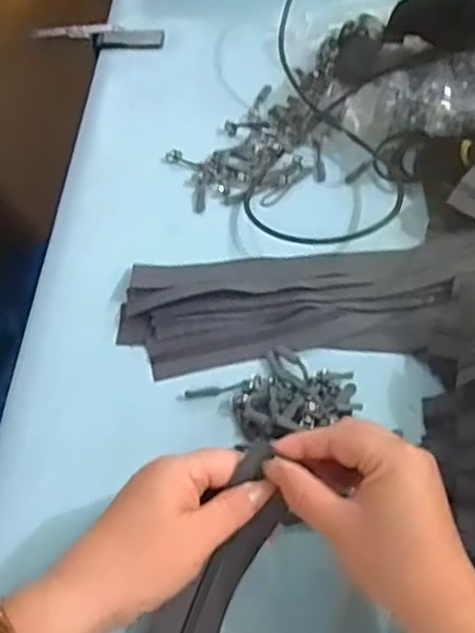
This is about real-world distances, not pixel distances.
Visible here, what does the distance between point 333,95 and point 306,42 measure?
0.106 m

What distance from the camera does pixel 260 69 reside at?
0.739 meters

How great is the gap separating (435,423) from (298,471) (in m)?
0.140

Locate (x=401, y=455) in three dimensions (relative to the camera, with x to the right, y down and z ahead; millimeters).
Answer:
(85, 72, 355)

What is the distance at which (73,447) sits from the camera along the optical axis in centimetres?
48.0

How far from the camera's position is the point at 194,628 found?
39.6cm

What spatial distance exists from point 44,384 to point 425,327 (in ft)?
0.938

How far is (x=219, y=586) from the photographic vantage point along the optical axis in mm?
404

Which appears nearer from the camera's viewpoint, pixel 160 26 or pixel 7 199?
pixel 160 26

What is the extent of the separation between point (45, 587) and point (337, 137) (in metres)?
0.472

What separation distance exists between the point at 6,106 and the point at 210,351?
38.17 inches

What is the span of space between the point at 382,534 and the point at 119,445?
0.205 metres

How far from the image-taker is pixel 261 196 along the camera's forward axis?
619 mm

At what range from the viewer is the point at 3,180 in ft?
4.561

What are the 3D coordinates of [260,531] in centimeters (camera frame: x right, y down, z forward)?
(1.3, 12.4, 39.7)

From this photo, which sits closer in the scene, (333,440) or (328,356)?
(333,440)

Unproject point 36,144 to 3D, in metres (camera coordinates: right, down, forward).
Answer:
(-0.388, -0.333, 1.347)

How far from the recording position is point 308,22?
2.389ft

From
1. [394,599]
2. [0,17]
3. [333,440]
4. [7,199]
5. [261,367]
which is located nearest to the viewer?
[394,599]

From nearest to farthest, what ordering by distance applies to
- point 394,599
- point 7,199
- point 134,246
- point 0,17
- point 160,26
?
point 394,599, point 134,246, point 160,26, point 0,17, point 7,199

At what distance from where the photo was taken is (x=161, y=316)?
1.753ft

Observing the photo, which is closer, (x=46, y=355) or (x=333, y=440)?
(x=333, y=440)

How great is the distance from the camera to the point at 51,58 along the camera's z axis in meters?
1.229
